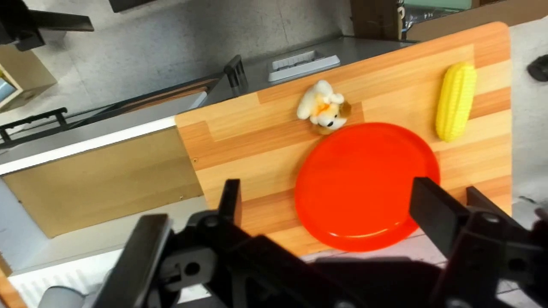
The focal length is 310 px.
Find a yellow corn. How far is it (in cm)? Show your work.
Position in the image: (456, 103)
Opposite edges: (446, 141), (464, 61)
Size in pixels = sqrt((464 - 446)^2 + (141 - 61)^2) = 82 px
Real size ≈ 9.0 cm
Distance from the camera = focal length * real size / size in pixels = 310 * 9.0 / 82 = 34.0 cm
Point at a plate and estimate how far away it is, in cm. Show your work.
Position in the image: (364, 188)
Opposite edges: (333, 247), (395, 125)
Size in pixels = sqrt((395 - 333)^2 + (247 - 125)^2) = 137 px
Real size ≈ 18.5 cm
Distance from the camera = focal length * real size / size in pixels = 310 * 18.5 / 137 = 41.9 cm
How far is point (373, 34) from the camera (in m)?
0.669
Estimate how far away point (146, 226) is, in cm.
10.8
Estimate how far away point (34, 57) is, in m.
0.883
